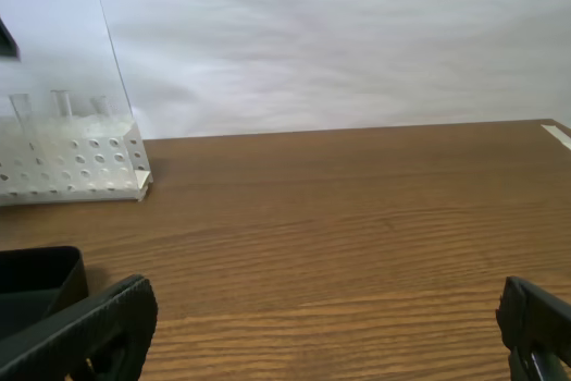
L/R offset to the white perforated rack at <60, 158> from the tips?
About 32.7 centimetres to the left.
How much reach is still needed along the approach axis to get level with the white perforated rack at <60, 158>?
Looks like 27.1 centimetres.
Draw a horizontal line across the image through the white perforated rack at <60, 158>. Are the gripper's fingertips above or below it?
The gripper's fingertips appear below the white perforated rack at <60, 158> in the image.
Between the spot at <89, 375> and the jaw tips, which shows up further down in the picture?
The spot at <89, 375> is further down in the picture.
